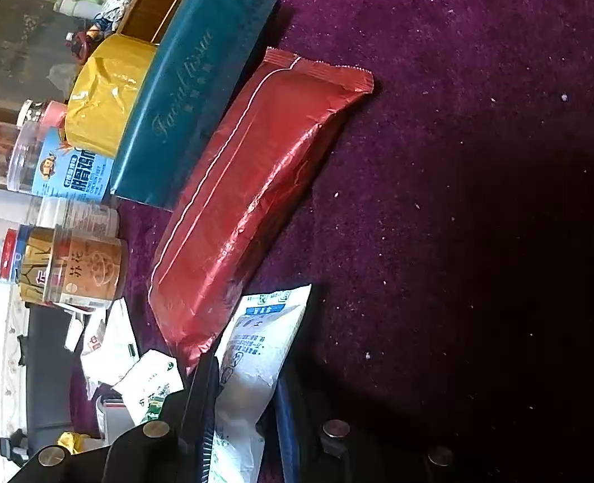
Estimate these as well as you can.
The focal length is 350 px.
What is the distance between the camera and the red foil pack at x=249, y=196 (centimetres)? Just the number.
13
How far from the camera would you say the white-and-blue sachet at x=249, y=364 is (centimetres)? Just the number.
11
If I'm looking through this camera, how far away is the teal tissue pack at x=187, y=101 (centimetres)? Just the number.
16
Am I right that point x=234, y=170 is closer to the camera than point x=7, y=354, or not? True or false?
True
